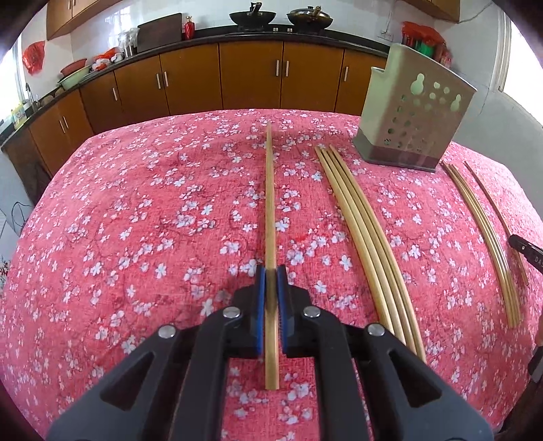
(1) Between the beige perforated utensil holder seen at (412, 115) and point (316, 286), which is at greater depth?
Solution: beige perforated utensil holder seen at (412, 115)
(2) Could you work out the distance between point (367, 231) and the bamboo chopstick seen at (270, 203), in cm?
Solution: 7.8
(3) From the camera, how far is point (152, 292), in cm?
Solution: 11.5
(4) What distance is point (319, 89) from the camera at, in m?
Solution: 1.129
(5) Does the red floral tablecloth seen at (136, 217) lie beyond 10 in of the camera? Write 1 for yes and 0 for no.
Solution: 0
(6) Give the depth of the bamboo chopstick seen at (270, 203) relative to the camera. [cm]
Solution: 16.1
